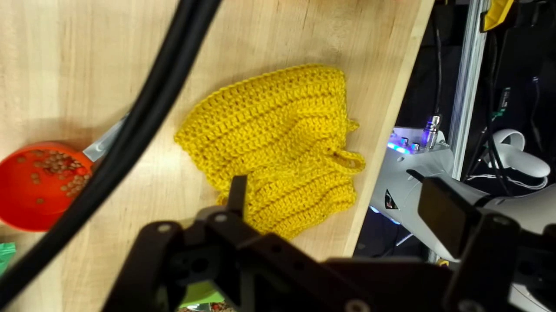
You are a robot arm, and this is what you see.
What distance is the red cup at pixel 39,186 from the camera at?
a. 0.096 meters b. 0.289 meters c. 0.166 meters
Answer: b
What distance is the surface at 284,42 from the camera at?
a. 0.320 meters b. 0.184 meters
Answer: a
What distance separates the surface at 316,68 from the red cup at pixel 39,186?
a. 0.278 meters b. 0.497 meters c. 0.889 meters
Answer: a
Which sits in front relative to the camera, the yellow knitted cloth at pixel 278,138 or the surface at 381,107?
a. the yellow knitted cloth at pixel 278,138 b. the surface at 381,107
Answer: a
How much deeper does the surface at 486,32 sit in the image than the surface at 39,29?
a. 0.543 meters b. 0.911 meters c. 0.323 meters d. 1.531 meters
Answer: c
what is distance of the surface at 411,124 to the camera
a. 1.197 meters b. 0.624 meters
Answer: b
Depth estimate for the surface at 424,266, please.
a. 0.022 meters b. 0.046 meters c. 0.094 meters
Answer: c
